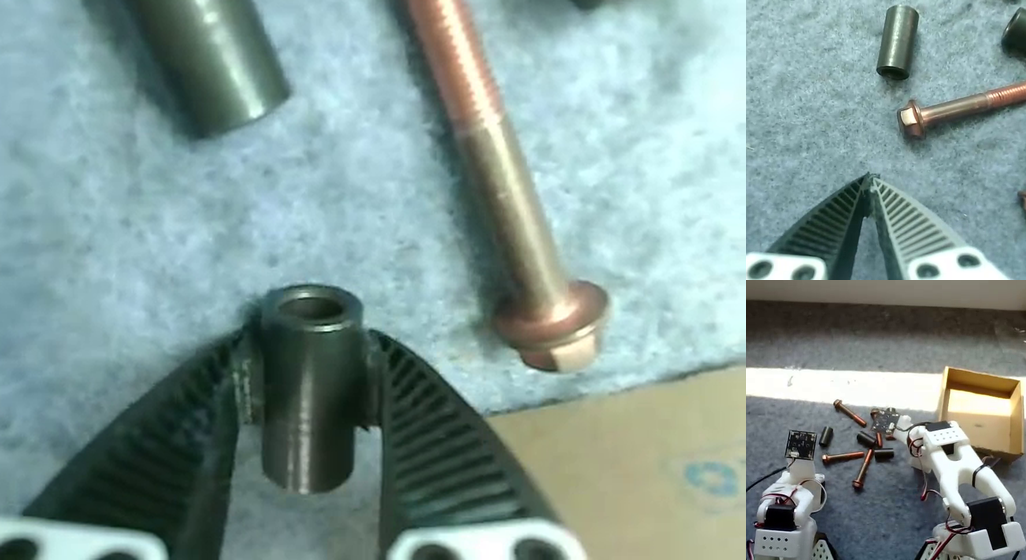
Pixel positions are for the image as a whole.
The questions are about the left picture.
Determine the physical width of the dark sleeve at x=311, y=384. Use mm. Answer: 18 mm.
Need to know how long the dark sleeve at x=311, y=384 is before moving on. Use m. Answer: 0.036 m.
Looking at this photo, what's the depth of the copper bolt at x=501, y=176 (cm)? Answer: 9.8 cm.
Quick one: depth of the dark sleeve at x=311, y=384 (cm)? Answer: 10.2 cm.
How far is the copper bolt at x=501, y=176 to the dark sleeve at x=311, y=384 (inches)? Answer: 1.8 in.
